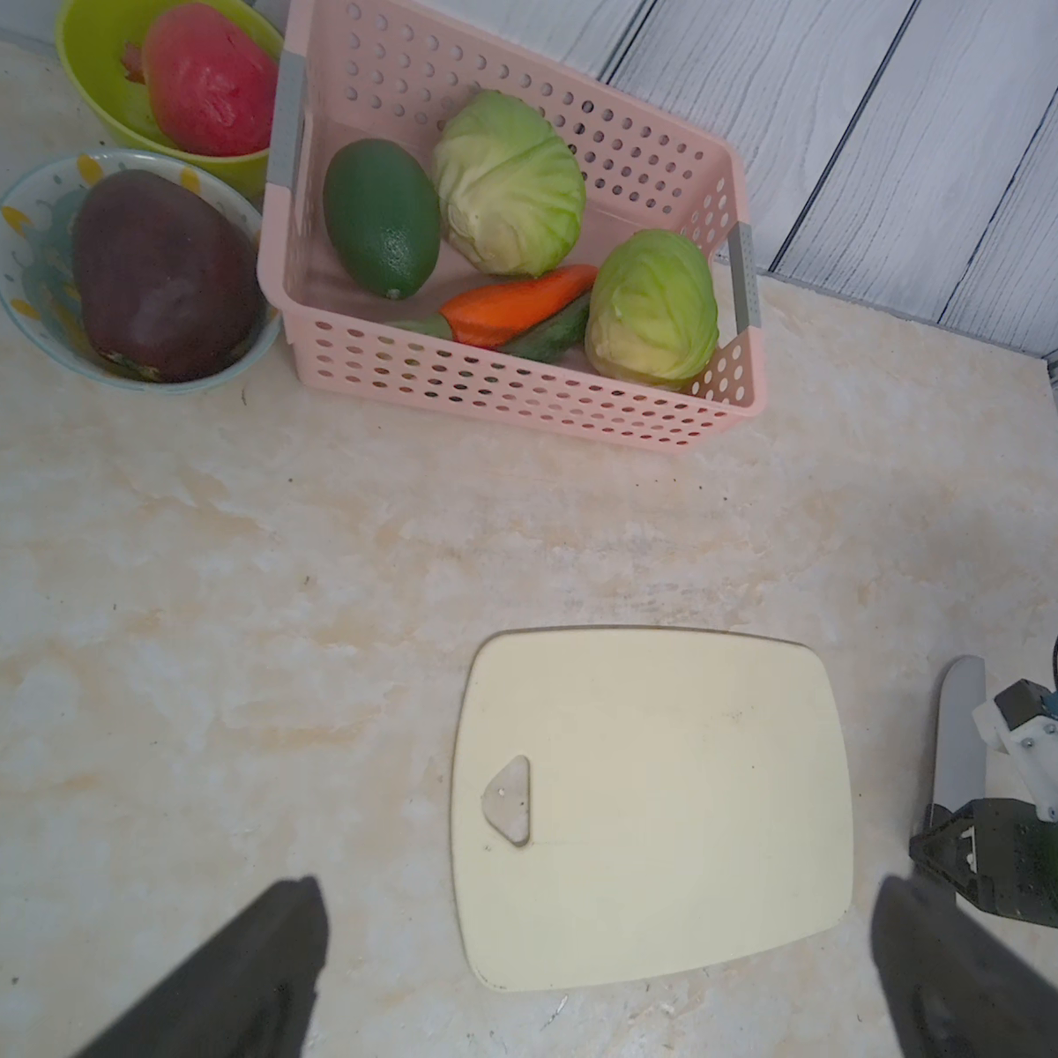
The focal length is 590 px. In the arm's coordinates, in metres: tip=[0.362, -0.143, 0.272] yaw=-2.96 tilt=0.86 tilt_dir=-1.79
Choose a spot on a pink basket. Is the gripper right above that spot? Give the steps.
Pink basket: at (382, 68)
Spot straight below the gripper: (376, 781)
Offset right in the picture ~ -0.041 m
Offset up in the picture ~ 0.397 m
Picture right, in the arm's axes = (cos(yaw), sin(yaw)) = (cos(-2.96), sin(-2.96)) = (-0.984, -0.181)
Picture up, in the arm's axes = (-sin(yaw), cos(yaw)) = (0.181, -0.984)
Move = offset right * picture right + offset up * picture up = -0.041 * (-0.984, -0.181) + 0.397 * (0.181, -0.984) = (0.112, -0.383) m
Goal = tip + move = (0.362, -0.143) + (0.112, -0.383) = (0.474, -0.526) m
Distance to move = sqrt(0.112**2 + (-0.383)**2) = 0.399 m
Lined up (within 0.02 m)? 0.399 >= 0.02, so no
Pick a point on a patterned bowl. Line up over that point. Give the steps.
Patterned bowl: at (29, 240)
Spot straight below the gripper: (376, 781)
Offset right in the picture ~ -0.183 m
Offset up in the picture ~ 0.229 m
Picture right, in the arm's axes = (cos(yaw), sin(yaw)) = (cos(-2.96), sin(-2.96)) = (-0.984, -0.181)
Picture up, in the arm's axes = (-sin(yaw), cos(yaw)) = (0.181, -0.984)
Move = offset right * picture right + offset up * picture up = -0.183 * (-0.984, -0.181) + 0.229 * (0.181, -0.984) = (0.222, -0.192) m
Goal = tip + move = (0.362, -0.143) + (0.222, -0.192) = (0.584, -0.335) m
Distance to move = sqrt(0.222**2 + (-0.192)**2) = 0.294 m
Lined up before the move (within 0.02 m)? 0.294 >= 0.02, so no
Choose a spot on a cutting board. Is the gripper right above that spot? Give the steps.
Cutting board: at (652, 835)
Spot straight below the gripper: (376, 781)
Offset right in the picture ~ 0.169 m
Offset up in the picture ~ -0.033 m
Picture right, in the arm's axes = (cos(yaw), sin(yaw)) = (cos(-2.96), sin(-2.96)) = (-0.984, -0.181)
Picture up, in the arm's axes = (-sin(yaw), cos(yaw)) = (0.181, -0.984)
Move = offset right * picture right + offset up * picture up = 0.169 * (-0.984, -0.181) + (-0.033) * (0.181, -0.984) = (-0.172, 0.002) m
Goal = tip + move = (0.362, -0.143) + (-0.172, 0.002) = (0.190, -0.141) m
Distance to move = sqrt((-0.172)**2 + 0.002**2) = 0.172 m
Lined up (within 0.02 m)? 0.172 >= 0.02, so no
